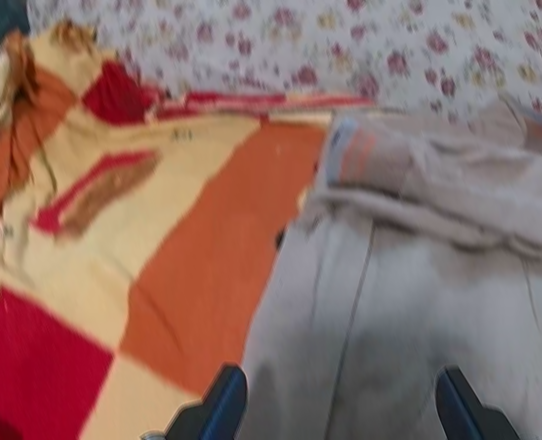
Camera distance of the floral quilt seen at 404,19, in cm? 39 cm
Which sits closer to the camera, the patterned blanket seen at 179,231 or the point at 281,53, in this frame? The patterned blanket seen at 179,231
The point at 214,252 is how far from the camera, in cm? 23 cm
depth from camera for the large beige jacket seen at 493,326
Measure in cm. 16 cm
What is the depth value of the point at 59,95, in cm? 40 cm
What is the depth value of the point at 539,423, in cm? 11 cm
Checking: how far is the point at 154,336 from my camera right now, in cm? 18 cm
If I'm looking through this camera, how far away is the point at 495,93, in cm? 37 cm
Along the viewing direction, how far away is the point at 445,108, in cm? 39 cm
